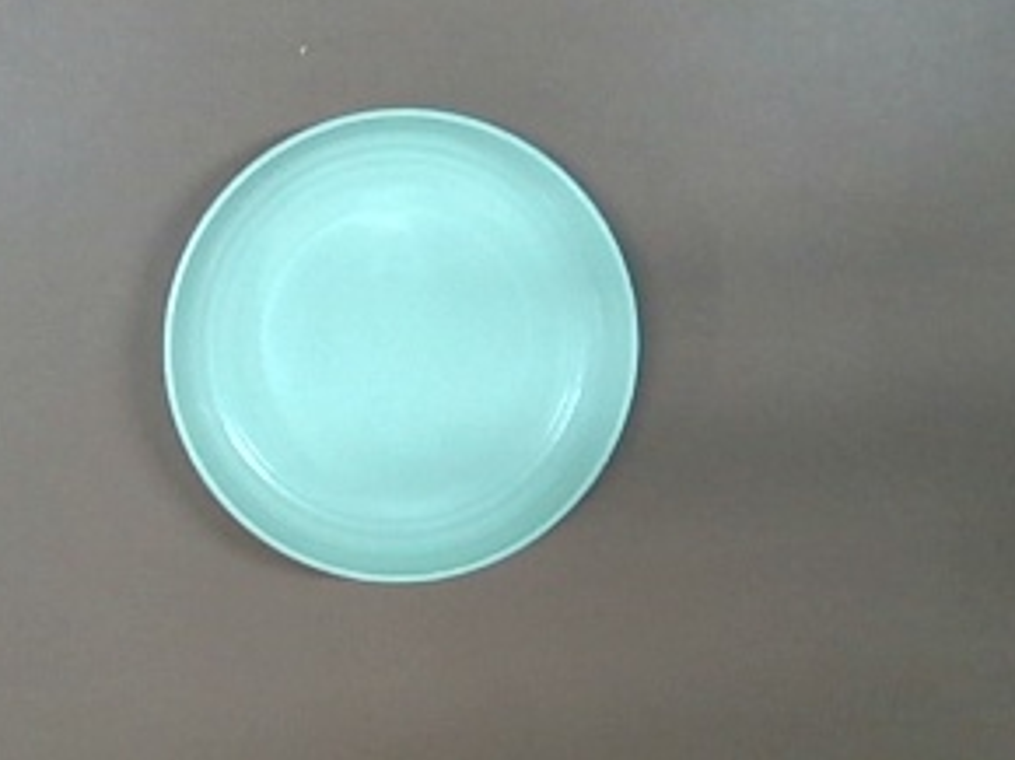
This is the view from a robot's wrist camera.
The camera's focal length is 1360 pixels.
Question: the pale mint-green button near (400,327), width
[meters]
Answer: The real width of the pale mint-green button near (400,327) is roughly 0.182 meters.

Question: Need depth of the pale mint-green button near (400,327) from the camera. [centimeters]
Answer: The distance from the camera to the pale mint-green button near (400,327) is 54.0 centimeters.

